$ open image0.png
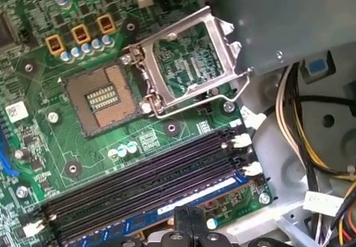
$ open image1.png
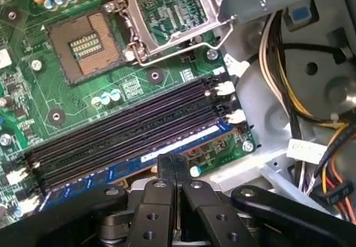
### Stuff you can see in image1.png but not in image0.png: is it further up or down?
down

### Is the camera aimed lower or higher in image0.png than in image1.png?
higher

